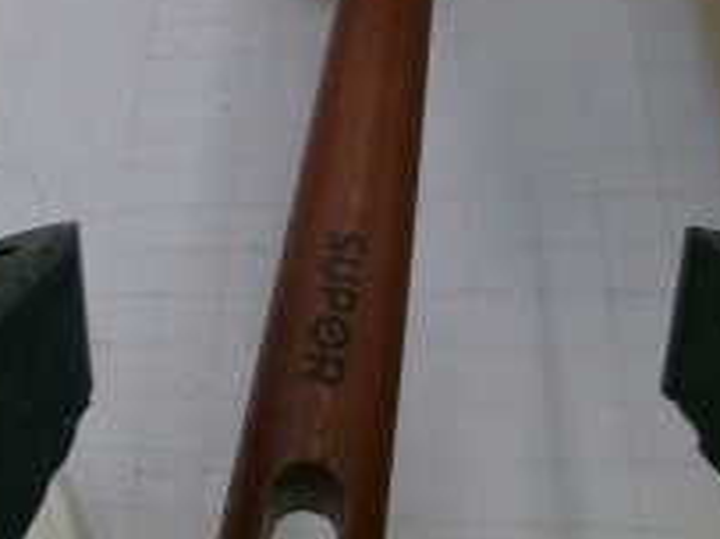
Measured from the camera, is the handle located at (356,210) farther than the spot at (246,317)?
No
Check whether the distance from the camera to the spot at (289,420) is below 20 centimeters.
Yes
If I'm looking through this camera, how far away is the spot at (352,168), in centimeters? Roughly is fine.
12 centimeters
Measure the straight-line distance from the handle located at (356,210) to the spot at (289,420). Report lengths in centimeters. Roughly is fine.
3 centimeters
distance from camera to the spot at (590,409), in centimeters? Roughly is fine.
26 centimeters
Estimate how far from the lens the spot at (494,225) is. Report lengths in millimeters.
294 millimeters
